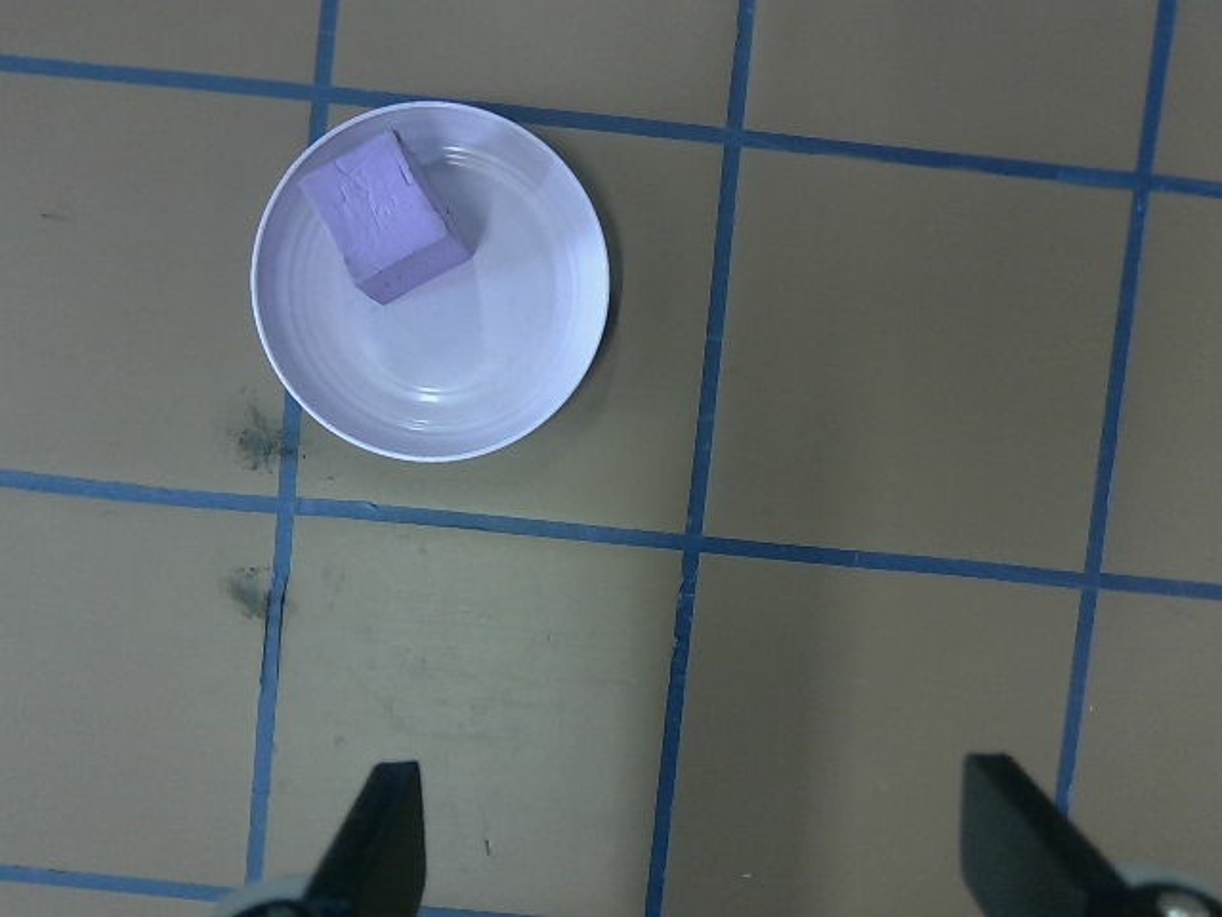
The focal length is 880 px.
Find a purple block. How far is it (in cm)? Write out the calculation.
Position in the image: (392, 234)
Opposite edges: (348, 151), (421, 283)
Size in the image = sqrt((421 - 348)^2 + (283 - 151)^2) = 151 px
Real size ≈ 7.7 cm
Distance from the camera = focal length * real size / size in the image = 880 * 7.7 / 151 = 44.9 cm
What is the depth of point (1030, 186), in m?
0.52
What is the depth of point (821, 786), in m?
0.53
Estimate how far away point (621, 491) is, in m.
0.52
